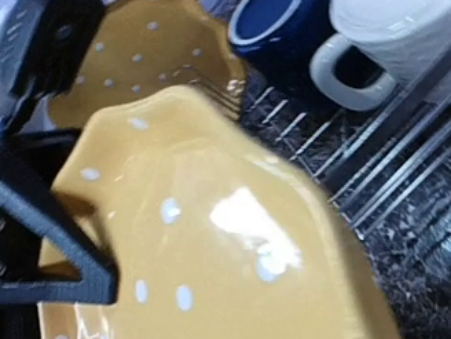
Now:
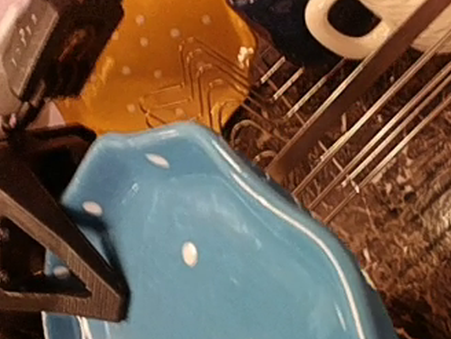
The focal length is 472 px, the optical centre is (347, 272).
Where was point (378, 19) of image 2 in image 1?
[383, 73]
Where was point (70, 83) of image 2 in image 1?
moved
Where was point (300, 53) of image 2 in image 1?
[304, 99]
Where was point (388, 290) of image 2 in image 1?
hidden
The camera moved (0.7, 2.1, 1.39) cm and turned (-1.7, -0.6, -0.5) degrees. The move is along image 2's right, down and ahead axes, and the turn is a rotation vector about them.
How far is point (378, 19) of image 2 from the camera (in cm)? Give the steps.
Match in image 1: (383, 73)
Lens distortion: too large to triangulate
Estimated depth ≈ 29.6 cm
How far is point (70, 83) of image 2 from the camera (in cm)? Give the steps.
Match in image 1: it moved, so can't triangulate
Estimated depth ≈ 16.3 cm
